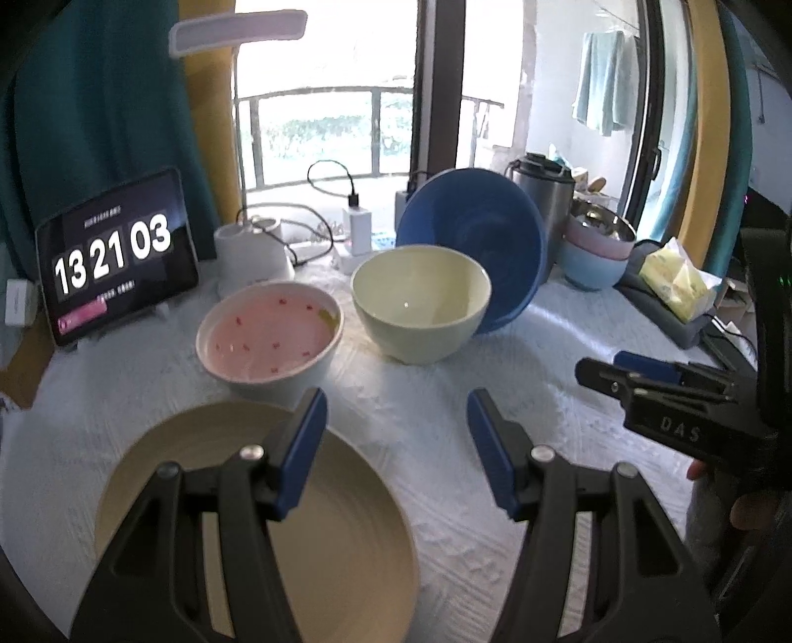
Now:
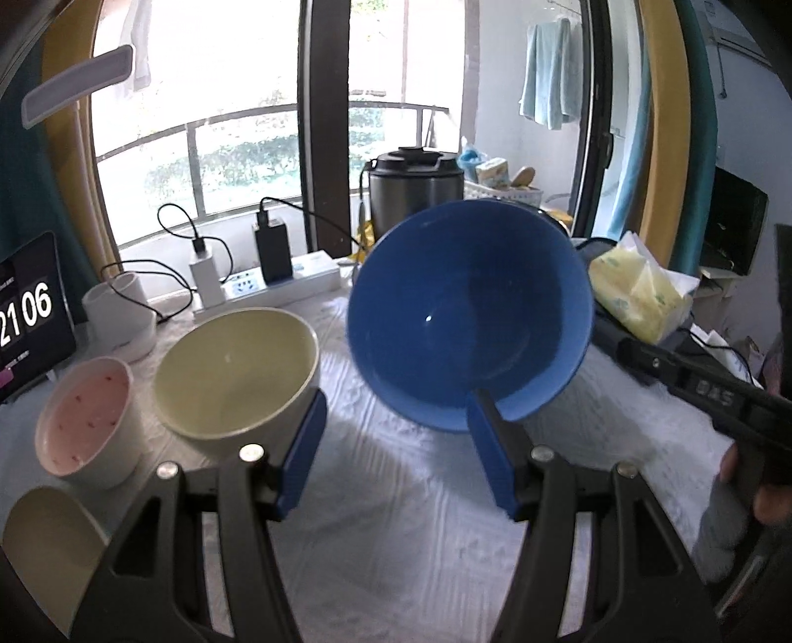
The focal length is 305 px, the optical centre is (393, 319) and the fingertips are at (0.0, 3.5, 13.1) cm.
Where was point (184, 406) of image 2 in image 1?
[378, 304]
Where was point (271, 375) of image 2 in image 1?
[443, 297]
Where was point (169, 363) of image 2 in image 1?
[361, 276]
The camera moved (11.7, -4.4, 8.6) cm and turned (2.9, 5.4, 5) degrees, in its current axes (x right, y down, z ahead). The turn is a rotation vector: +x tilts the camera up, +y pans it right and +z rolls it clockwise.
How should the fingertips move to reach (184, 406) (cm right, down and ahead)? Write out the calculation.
Same point in image 1: (378, 304)
Lens distortion: too large to triangulate
Depth ≈ 16.8 cm
Right of the camera ≈ -14.5 cm
Down from the camera ≈ 6.1 cm
From the fingertips = (right, down, depth) - fingertips = (-14.5, 6.1, 16.8) - (0.0, 3.5, 13.1) = (-14.5, 2.6, 3.7) cm
Between the fingers? no
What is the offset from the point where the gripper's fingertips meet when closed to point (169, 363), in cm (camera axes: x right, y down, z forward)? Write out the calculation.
Same point in image 1: (361, 276)
Lens distortion: too large to triangulate
Depth ≈ 17.2 cm
Right of the camera ≈ -16.0 cm
Down from the camera ≈ 3.2 cm
From the fingertips = (right, down, depth) - fingertips = (-16.0, 3.2, 17.2) - (0.0, 3.5, 13.1) = (-16.0, -0.3, 4.1) cm
Between the fingers? no
